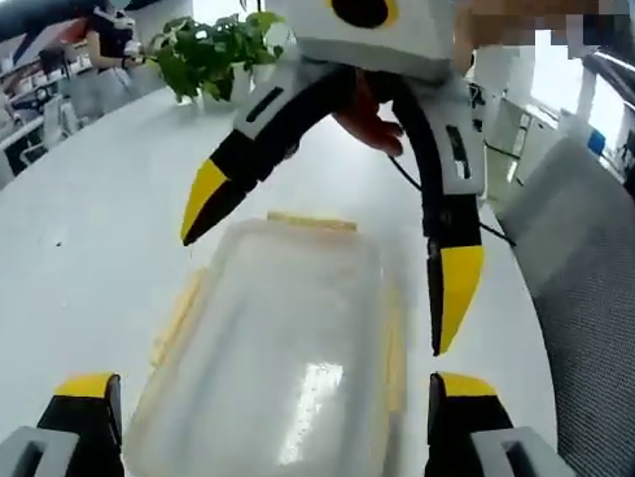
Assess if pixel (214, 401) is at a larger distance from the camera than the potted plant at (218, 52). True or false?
False.

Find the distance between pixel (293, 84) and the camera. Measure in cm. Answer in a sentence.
In camera coordinates, pixel (293, 84) has a depth of 13.9 cm.

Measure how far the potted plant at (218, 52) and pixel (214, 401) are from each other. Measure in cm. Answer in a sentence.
Between the potted plant at (218, 52) and pixel (214, 401), the distance is 66.6 cm.

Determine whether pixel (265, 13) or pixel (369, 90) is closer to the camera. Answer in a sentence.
Comparing pixel (265, 13) and pixel (369, 90), the smaller distance from the camera belongs to pixel (369, 90).

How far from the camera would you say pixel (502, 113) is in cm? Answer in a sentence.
Pixel (502, 113) lies at roughly 277.1 cm from the camera.

